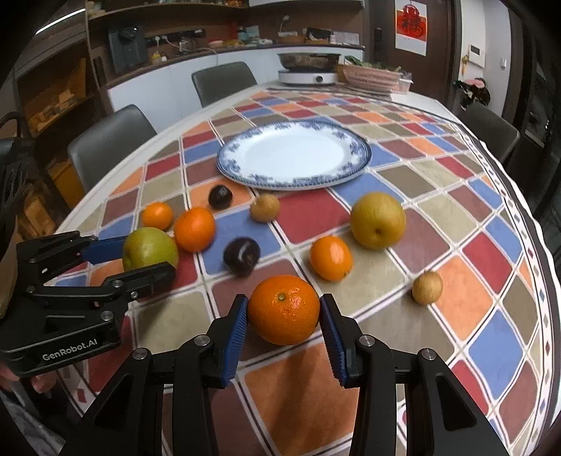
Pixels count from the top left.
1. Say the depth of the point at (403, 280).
0.154 metres, roughly.
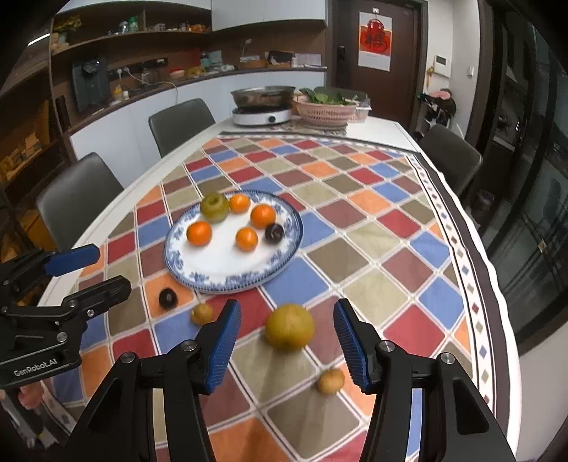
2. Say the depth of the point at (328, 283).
0.271 metres, roughly.
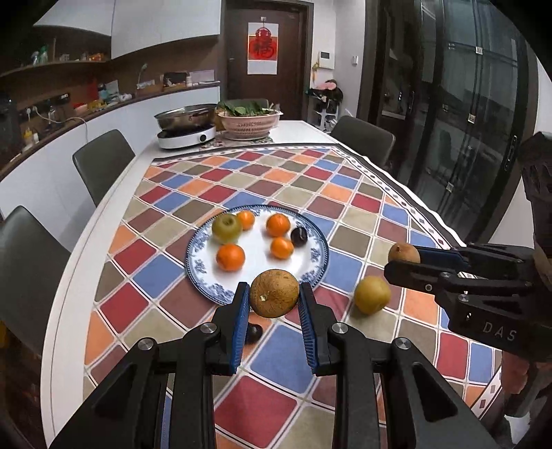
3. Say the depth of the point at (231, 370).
0.066 metres, roughly.
